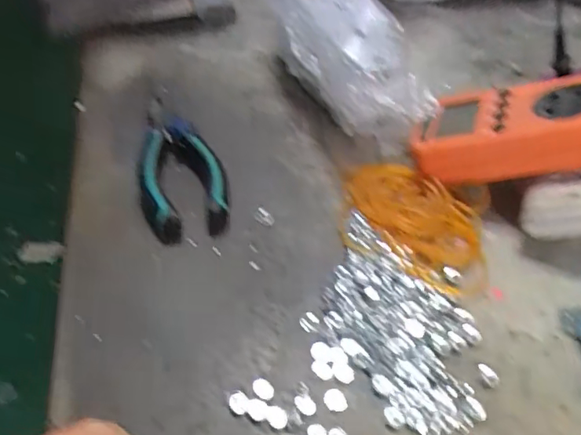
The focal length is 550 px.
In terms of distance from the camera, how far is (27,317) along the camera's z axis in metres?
1.272

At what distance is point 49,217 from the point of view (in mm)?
1362

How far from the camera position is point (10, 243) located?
1.364 m

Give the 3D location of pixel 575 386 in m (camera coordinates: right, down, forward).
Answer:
(0.153, 0.091, 0.278)

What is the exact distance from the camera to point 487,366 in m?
0.286

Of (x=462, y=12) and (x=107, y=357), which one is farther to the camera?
(x=462, y=12)

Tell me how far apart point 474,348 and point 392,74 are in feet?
0.653

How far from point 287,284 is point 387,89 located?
0.498ft

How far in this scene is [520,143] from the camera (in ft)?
1.068

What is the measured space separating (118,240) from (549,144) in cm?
27.1

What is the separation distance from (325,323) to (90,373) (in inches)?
4.82

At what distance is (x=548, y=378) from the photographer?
0.283 metres

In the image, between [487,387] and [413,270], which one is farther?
[413,270]

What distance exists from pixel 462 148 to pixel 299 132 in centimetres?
12.8

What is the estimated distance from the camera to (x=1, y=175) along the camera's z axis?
1.478 metres

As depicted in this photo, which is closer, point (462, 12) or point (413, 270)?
point (413, 270)

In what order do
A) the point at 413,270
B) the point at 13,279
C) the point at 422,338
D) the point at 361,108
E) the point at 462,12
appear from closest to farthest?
the point at 422,338, the point at 413,270, the point at 361,108, the point at 462,12, the point at 13,279

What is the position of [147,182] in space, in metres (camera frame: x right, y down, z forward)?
(-0.087, -0.021, 0.359)

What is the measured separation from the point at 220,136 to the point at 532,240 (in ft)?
0.750

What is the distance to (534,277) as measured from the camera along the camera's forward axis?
0.330m

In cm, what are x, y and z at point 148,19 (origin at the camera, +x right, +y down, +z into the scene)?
(-12.0, -17.1, 50.5)

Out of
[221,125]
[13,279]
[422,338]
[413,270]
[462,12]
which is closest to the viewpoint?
[422,338]

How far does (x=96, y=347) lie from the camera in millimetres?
303
